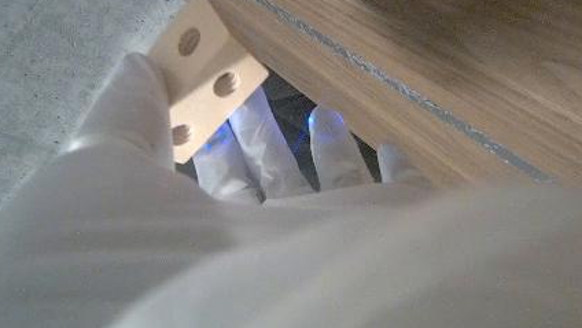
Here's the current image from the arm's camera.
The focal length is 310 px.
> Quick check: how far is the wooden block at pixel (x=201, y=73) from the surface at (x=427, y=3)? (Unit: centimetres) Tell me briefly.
Straight line: 12.6 cm.
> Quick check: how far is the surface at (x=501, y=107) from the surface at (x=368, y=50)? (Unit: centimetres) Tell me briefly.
Straight line: 11.0 cm.
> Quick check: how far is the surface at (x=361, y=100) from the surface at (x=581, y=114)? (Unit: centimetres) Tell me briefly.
Straight line: 23.8 cm.
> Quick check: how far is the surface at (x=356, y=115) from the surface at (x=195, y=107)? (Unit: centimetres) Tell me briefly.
Straight line: 34.5 cm.
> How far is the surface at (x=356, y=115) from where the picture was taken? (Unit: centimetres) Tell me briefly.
Depth: 44.0 cm.
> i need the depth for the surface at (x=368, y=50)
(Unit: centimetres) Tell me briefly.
Close to 25.6 cm.
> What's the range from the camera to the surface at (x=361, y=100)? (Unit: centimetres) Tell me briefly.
Around 37.2 cm.
